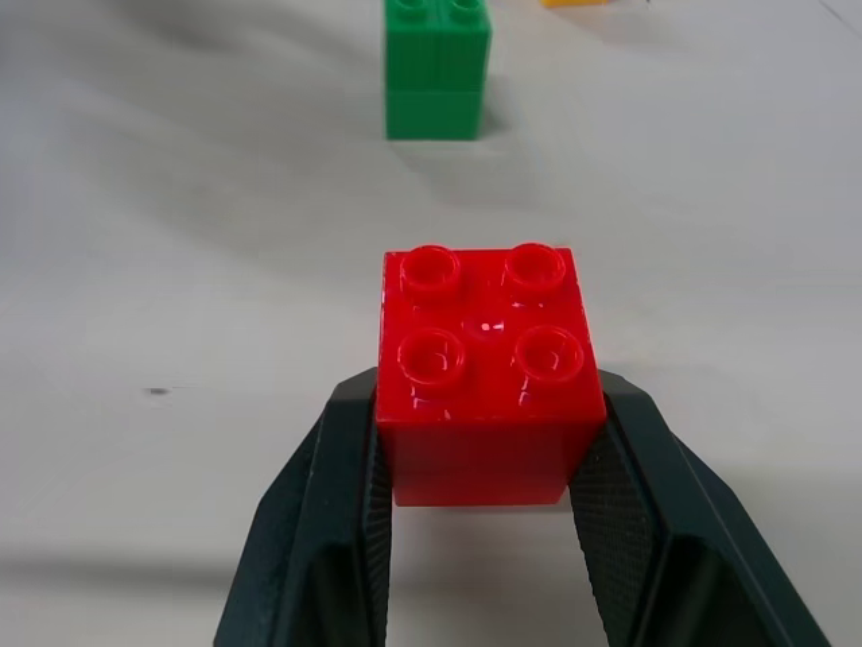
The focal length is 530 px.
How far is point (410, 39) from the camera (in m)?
0.149
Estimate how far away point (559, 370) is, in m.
0.074
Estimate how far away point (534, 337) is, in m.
0.075
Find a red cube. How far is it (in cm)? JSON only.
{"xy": [489, 410], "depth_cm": 7.2}
